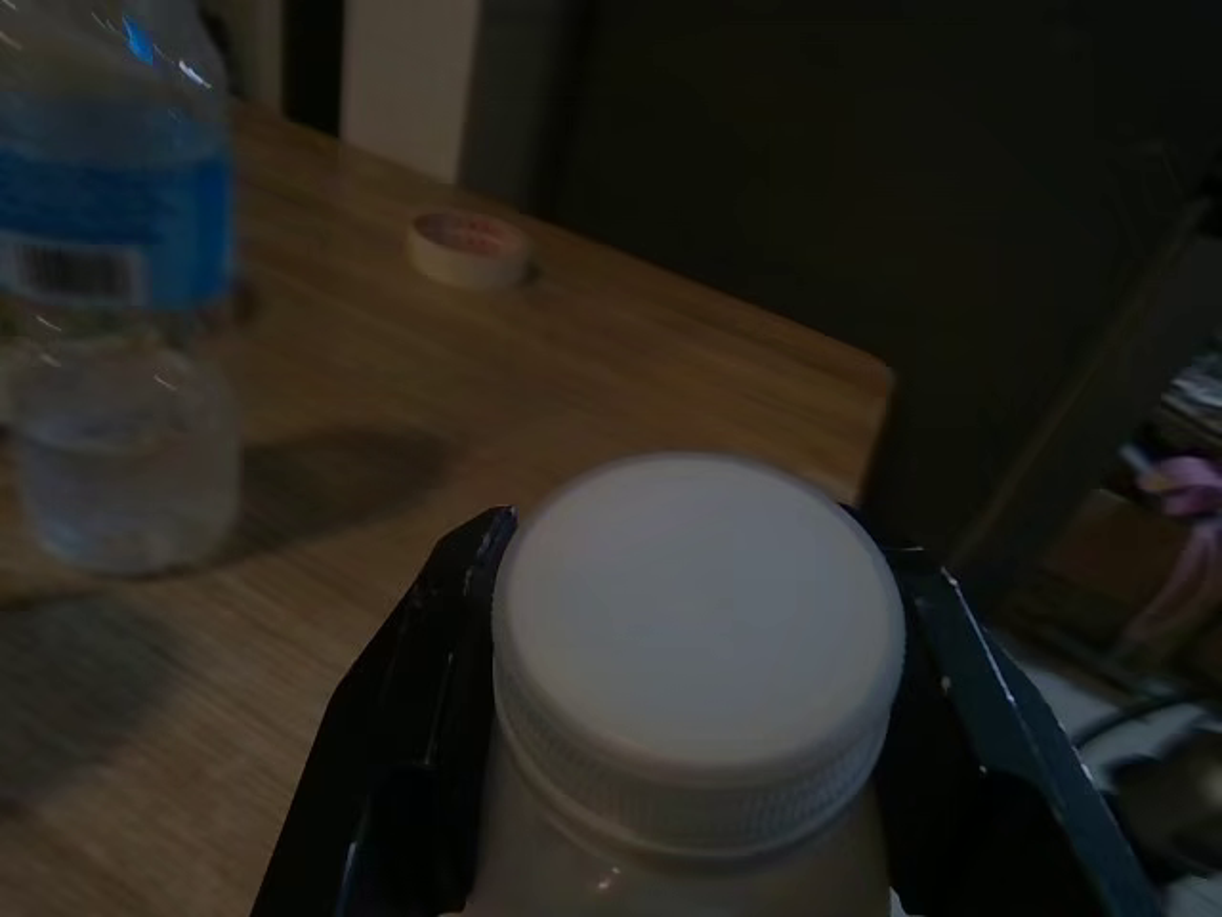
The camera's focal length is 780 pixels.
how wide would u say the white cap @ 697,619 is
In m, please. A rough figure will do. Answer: Around 0.03 meters
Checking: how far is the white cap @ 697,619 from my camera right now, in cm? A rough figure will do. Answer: Around 6 centimeters
